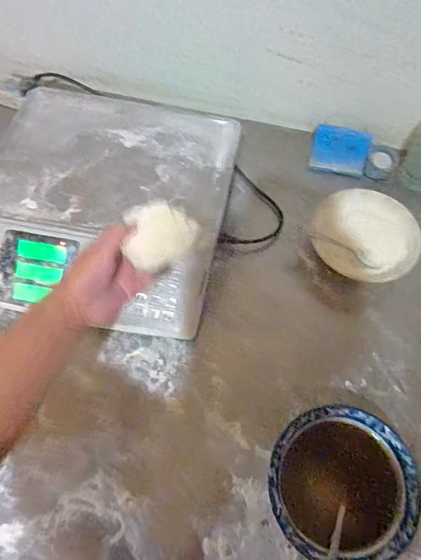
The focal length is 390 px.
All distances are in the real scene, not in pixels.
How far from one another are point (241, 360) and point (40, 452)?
296mm

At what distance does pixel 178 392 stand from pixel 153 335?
0.287ft

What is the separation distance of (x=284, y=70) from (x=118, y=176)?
1.533ft

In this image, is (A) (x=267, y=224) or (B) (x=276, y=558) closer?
(B) (x=276, y=558)

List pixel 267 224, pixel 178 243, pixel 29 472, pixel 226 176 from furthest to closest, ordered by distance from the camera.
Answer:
pixel 267 224
pixel 226 176
pixel 29 472
pixel 178 243

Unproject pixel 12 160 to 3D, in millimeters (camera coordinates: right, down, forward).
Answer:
(-287, -173, 601)

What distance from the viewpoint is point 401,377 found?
0.55m

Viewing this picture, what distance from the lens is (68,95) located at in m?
0.66

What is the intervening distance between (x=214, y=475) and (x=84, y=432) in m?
0.18

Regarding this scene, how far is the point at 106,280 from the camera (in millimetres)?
401

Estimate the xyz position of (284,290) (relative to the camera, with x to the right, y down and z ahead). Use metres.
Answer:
(0.122, 0.017, 0.636)

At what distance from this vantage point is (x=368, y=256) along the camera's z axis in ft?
2.00

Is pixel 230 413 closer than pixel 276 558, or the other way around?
pixel 276 558

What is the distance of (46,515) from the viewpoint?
480 mm

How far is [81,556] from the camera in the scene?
1.507 ft

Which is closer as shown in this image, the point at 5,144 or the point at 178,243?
the point at 178,243

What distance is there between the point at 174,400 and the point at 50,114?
0.48 m

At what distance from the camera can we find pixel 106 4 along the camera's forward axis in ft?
2.48

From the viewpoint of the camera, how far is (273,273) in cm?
64.5

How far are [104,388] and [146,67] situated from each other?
0.63 m

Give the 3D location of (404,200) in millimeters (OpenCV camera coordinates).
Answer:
(346, -140, 686)

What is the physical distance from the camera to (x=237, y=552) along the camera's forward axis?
0.46m

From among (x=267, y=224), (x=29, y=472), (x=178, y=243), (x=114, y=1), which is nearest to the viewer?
(x=178, y=243)
